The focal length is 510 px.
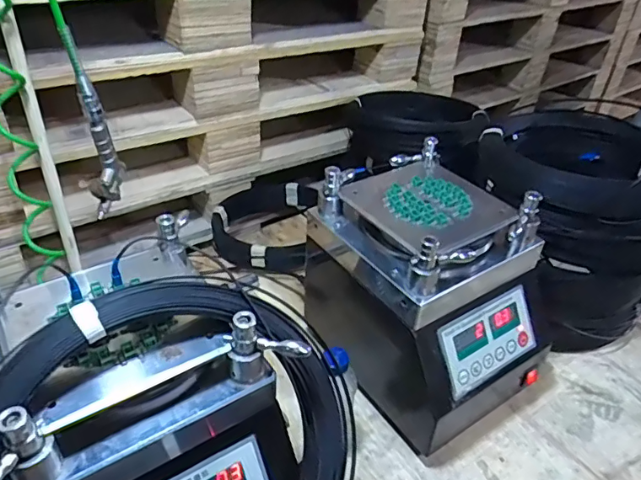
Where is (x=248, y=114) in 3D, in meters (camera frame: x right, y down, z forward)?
(-0.144, -0.252, 1.014)

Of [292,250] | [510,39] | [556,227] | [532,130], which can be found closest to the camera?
[556,227]

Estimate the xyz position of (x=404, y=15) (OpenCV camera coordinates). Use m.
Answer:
(0.185, -0.495, 1.120)

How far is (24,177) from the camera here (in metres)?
0.827

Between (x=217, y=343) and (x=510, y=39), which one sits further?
(x=510, y=39)

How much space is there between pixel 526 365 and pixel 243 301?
1.555 ft

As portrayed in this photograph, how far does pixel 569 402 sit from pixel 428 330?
313mm

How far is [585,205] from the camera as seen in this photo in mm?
716

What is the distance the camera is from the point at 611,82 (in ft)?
5.913

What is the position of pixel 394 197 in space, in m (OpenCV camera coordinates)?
(0.092, -0.053, 0.633)

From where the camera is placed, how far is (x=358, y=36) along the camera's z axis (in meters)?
1.056

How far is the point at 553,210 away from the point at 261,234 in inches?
21.57

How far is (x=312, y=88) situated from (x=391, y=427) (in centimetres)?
71.5

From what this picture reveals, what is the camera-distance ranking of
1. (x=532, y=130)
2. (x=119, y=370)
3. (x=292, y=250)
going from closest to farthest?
(x=119, y=370), (x=532, y=130), (x=292, y=250)

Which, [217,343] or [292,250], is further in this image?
[292,250]

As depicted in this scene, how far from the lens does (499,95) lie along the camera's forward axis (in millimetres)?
1424

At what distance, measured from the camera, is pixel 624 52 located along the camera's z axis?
167.9cm

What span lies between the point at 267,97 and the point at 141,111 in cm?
25.1

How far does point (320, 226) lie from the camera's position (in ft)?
2.214

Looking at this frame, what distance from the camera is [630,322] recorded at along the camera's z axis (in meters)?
0.836

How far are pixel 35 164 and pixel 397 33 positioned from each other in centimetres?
77.6

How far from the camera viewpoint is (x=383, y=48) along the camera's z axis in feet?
3.710

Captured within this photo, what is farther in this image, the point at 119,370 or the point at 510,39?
the point at 510,39
